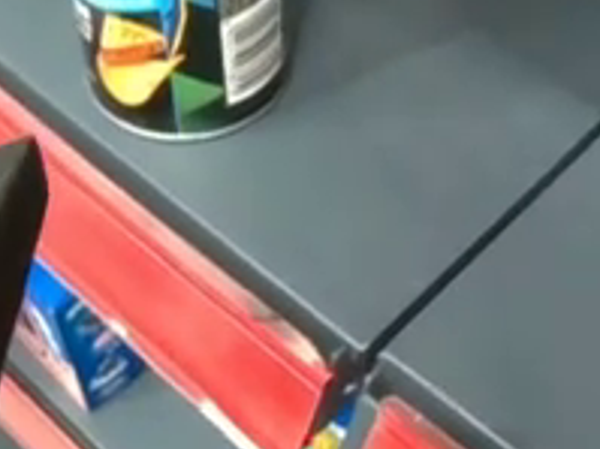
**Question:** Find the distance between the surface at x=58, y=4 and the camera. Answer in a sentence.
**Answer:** The camera sees the surface at x=58, y=4 at a depth of 363 millimeters.

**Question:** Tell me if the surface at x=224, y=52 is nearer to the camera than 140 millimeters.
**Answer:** No

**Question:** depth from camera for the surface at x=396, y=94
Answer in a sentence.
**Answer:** From the lens, the surface at x=396, y=94 is about 326 millimeters away.

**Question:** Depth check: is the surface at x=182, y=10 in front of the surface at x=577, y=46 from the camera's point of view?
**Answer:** Yes

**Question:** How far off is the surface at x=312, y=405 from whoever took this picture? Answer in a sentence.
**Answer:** The distance between the lens and the surface at x=312, y=405 is 275 millimeters.

